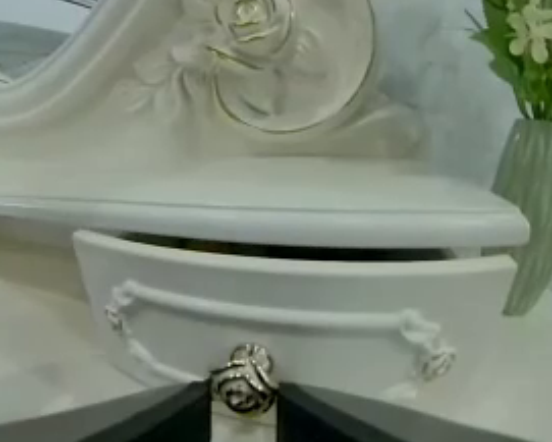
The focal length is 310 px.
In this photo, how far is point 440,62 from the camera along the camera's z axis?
0.22 metres

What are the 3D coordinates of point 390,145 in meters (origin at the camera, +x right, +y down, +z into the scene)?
(0.076, -0.050, 0.199)

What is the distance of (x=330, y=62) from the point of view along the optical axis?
18.6cm

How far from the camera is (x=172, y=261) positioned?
10.2 cm

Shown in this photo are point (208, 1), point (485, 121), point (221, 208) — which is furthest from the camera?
point (485, 121)

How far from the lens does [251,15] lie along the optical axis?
0.17 metres

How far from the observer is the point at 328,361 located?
0.334ft

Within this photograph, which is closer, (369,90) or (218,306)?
(218,306)

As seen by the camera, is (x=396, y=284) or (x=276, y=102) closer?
(x=396, y=284)

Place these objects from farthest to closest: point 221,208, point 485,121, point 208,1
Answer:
point 485,121 → point 208,1 → point 221,208

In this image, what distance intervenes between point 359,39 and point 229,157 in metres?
0.12

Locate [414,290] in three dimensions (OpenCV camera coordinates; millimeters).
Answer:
(45, 22, 96)

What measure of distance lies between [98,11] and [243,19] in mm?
123

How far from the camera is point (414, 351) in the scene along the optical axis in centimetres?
10.1

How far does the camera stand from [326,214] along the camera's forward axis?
8.9 cm

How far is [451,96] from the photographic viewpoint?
0.742 feet

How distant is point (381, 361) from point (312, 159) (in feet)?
0.44

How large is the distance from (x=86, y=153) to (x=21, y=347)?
171 mm

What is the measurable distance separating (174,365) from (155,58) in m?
0.21

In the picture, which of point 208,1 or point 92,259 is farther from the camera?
point 208,1

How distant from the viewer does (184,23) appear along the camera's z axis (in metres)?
0.20

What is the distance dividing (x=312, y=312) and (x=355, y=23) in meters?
0.17

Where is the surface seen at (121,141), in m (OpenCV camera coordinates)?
(-0.129, -0.068, 0.235)
